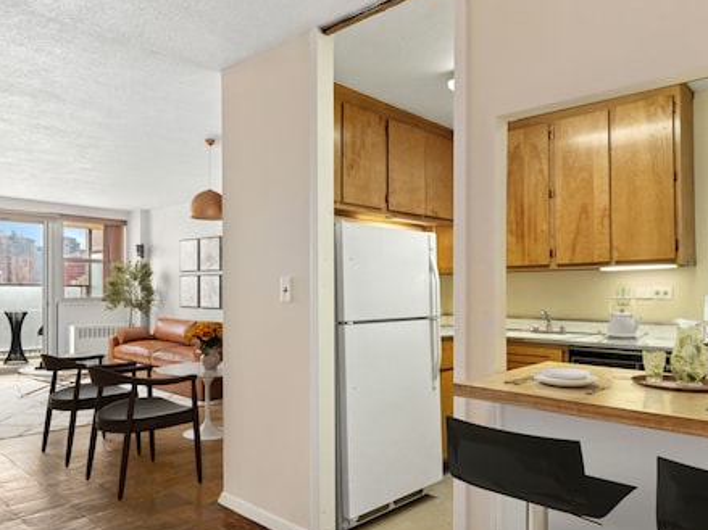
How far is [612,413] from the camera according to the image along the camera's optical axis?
4.52 ft

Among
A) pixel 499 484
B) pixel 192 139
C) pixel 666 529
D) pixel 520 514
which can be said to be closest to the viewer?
pixel 666 529

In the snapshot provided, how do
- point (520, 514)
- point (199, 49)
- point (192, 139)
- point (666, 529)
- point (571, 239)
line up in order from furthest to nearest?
1. point (192, 139)
2. point (571, 239)
3. point (199, 49)
4. point (520, 514)
5. point (666, 529)

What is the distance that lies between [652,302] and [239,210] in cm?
278

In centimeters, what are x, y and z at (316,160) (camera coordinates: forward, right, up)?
(261, -17, 50)

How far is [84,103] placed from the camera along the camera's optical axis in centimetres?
381

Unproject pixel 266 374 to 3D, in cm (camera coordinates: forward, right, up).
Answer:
(287, -45, -58)

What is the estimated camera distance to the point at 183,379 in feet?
12.7

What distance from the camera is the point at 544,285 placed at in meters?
4.01

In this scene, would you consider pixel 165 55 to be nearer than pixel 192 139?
Yes

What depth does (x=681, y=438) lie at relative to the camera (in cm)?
142

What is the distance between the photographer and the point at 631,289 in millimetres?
3577

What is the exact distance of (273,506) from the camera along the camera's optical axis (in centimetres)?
280

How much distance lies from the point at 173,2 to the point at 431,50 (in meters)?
1.22

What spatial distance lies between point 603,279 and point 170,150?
3969 millimetres

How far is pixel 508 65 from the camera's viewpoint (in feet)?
6.20

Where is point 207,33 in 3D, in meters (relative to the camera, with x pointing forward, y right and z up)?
(2.71, -0.70, 1.12)

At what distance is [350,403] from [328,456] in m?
0.29

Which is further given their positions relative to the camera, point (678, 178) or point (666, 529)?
point (678, 178)

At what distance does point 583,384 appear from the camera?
64.6 inches

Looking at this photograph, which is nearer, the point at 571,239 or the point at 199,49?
the point at 199,49

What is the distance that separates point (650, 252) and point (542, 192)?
2.80ft

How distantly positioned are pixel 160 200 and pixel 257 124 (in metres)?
5.51
